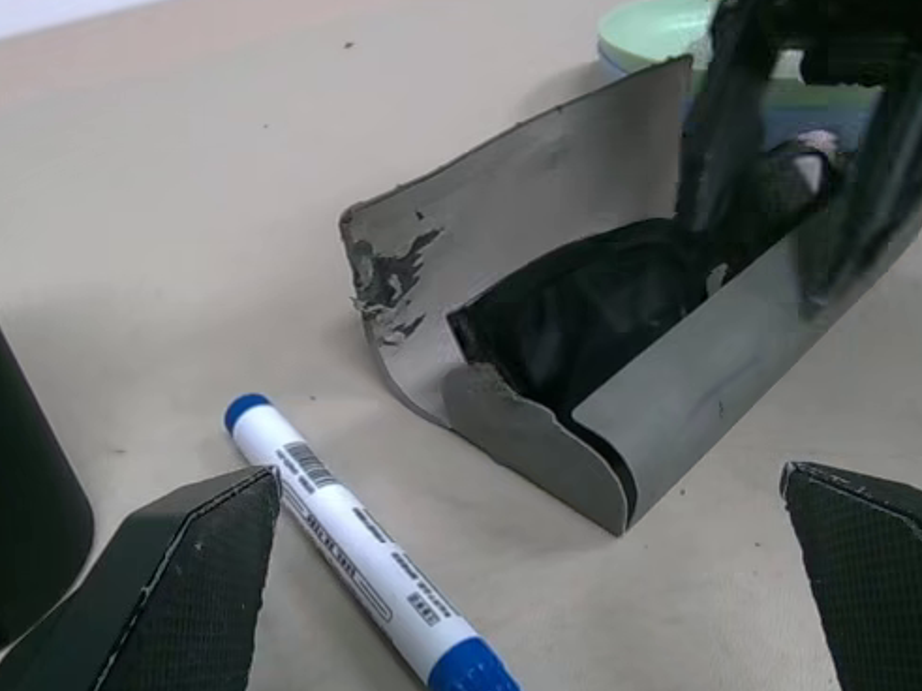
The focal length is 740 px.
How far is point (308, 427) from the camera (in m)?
0.212
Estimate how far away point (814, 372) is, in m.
0.208
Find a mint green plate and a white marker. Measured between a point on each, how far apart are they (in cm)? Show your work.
Mint green plate: pixel (648, 29), depth: about 40.8 cm
White marker: pixel (470, 680), depth: about 13.4 cm
Offset in the image plane: about 28.5 cm
Depth offset = 40.8 - 13.4 = 27.4 cm
Distance = sqrt(offset in the image plane^2 + depth offset^2) = sqrt(28.5^2 + 27.4^2) = 39.5 cm
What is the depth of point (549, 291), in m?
0.184
